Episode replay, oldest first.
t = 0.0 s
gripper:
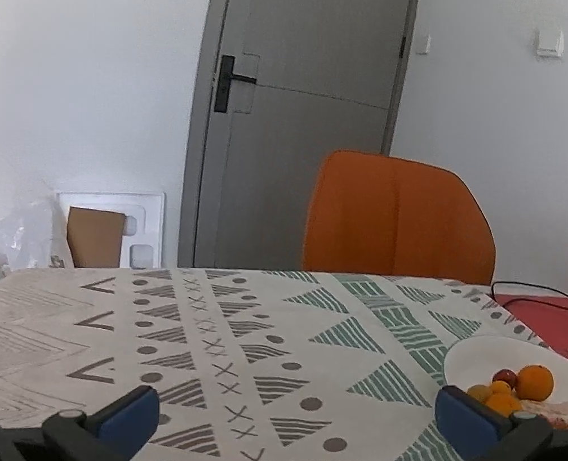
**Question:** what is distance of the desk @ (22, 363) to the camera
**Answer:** around 302 mm

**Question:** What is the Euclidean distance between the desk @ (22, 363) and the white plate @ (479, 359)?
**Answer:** around 437 mm

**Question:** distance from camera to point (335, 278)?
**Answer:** around 582 mm

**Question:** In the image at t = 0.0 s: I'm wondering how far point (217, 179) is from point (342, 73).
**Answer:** around 701 mm

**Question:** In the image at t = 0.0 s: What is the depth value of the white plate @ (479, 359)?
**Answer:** around 377 mm

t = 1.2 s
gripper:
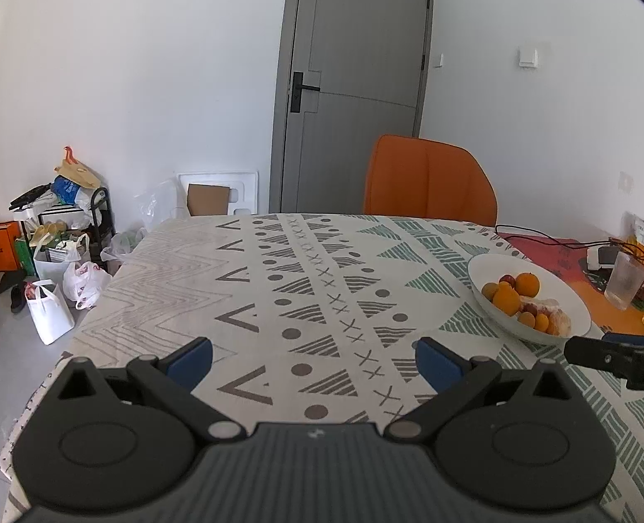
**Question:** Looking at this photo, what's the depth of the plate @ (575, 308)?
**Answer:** around 332 mm

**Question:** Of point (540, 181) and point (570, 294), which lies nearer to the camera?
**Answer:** point (570, 294)

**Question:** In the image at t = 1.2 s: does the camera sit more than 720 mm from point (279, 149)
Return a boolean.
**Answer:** true

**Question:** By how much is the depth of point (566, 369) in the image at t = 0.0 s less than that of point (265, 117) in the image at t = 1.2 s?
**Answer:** 1181 mm

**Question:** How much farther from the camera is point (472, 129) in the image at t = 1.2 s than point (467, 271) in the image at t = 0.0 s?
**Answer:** 395 mm

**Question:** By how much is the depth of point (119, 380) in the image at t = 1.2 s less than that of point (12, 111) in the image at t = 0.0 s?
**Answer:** 1317 mm

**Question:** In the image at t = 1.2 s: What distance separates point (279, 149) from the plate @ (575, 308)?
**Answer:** around 1598 mm

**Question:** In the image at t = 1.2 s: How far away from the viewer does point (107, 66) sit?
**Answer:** around 1146 mm

